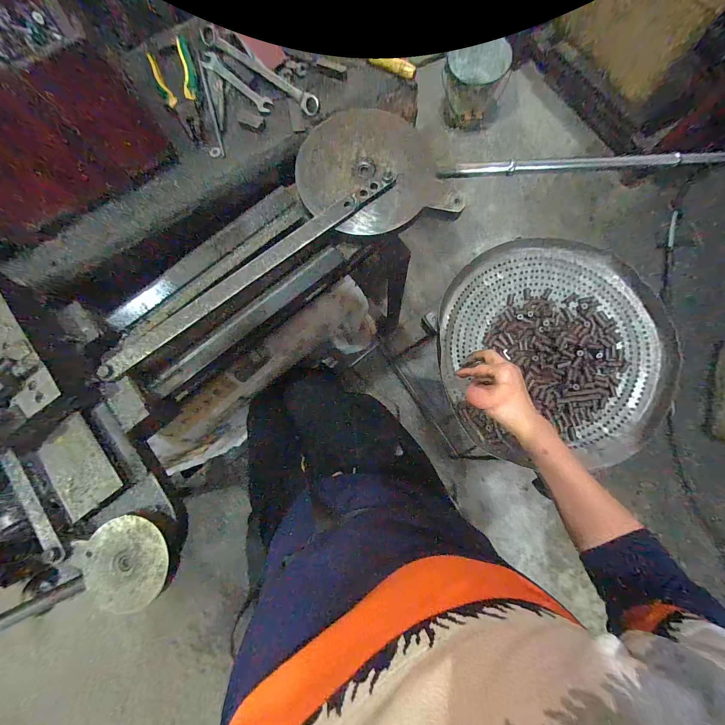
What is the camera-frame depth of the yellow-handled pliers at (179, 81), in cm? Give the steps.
Edge pixels: (165, 48), (199, 143)
Physical size across the line of sight: about 16.1 cm
Apparent size = sqrt((199 - 165)^2 + (143 - 48)^2) = 101 px
Focal length: about 300 px
Distance = focal length * physical size / apparent size = 300 * 16.1 / 101 = 47.8 cm
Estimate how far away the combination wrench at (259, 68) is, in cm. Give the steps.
Edge pixels: (208, 34), (319, 112)
Physical size across the line of sight: about 21.8 cm
Apparent size = sqrt((319 - 208)^2 + (112 - 34)^2) = 136 px
Distance = focal length * physical size / apparent size = 300 * 21.8 / 136 = 48.1 cm
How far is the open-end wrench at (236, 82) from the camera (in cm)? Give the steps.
Edge pixels: (203, 55), (270, 110)
Physical size across the line of sight: about 14.2 cm
Apparent size = sqrt((270 - 203)^2 + (110 - 55)^2) = 87 px
Distance = focal length * physical size / apparent size = 300 * 14.2 / 87 = 49.0 cm
